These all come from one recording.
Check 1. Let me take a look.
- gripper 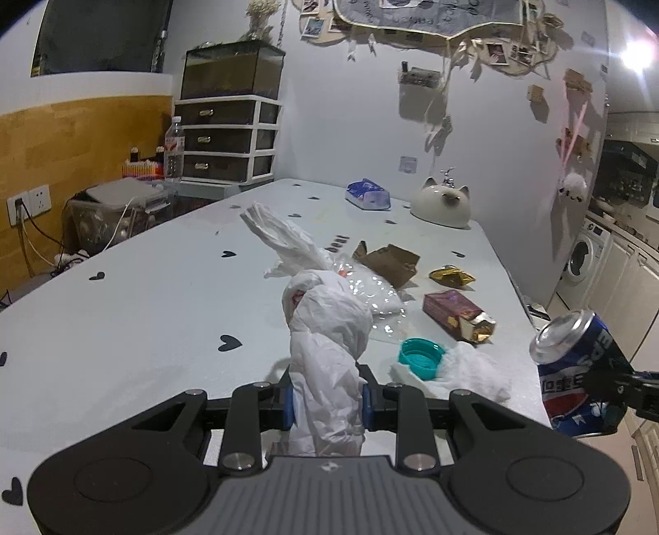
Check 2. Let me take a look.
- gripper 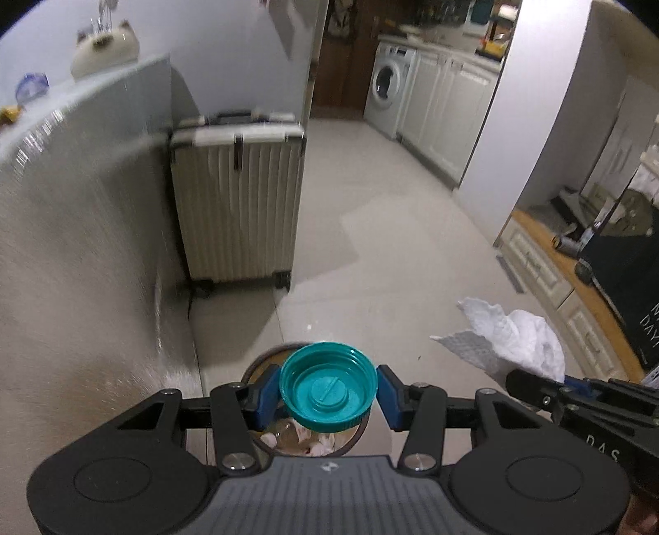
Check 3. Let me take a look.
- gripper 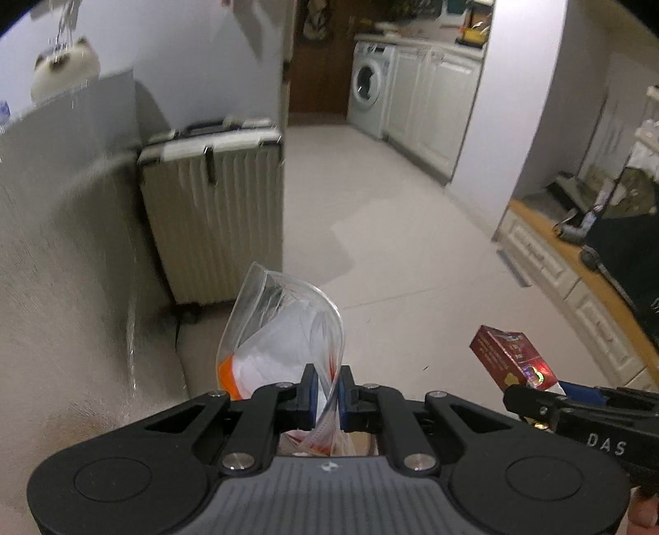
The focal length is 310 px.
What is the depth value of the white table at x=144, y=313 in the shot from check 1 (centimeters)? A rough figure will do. Approx. 31 cm.
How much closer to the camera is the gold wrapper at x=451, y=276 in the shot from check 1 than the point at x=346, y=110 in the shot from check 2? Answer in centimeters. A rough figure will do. 218 cm.
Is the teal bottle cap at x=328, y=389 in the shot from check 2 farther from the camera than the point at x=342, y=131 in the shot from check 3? Nope.
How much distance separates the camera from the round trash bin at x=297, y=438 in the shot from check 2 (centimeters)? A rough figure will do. Approx. 62 cm.
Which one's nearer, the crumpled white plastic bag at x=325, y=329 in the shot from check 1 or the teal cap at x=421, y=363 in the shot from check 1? The crumpled white plastic bag.
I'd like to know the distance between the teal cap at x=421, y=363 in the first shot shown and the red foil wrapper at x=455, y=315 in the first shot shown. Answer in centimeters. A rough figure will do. Approx. 10 cm.
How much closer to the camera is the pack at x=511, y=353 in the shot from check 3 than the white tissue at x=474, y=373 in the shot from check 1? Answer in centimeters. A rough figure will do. 6 cm.
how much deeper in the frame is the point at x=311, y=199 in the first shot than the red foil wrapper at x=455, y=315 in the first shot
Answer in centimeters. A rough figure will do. Approx. 48 cm.
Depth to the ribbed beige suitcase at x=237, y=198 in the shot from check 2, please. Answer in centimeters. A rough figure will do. Approx. 75 cm.
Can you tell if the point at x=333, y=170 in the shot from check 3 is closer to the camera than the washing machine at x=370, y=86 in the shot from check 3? Yep.
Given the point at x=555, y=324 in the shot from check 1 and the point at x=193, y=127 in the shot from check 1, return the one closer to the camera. The point at x=555, y=324 in the shot from check 1.
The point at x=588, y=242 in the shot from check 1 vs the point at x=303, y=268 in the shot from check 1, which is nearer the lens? The point at x=303, y=268 in the shot from check 1.
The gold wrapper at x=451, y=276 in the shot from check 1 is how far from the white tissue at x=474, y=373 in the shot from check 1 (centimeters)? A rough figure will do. Approx. 25 cm.
